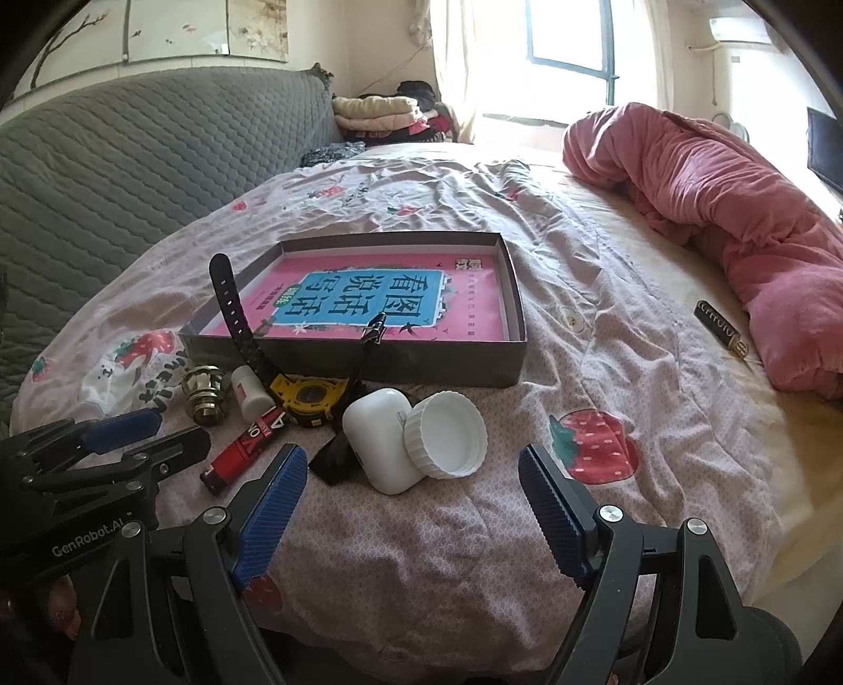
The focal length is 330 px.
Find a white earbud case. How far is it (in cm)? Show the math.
Location: (382, 438)
Edges: (364, 396), (412, 485)
Span in pixels = √((412 − 364)² + (485 − 396)²) = 101 px
Actual span ≈ 5.8 cm
Distance = focal length × actual span ÷ span in pixels = 330 × 5.8 ÷ 101 = 19.0 cm
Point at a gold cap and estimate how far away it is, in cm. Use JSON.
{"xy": [205, 398], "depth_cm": 20.5}
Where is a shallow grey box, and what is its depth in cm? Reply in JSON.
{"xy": [442, 364], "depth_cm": 22.0}
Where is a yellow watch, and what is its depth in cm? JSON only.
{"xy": [308, 395], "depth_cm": 23.0}
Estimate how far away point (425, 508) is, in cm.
16.2
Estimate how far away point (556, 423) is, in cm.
19.9
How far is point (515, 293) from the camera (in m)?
0.27
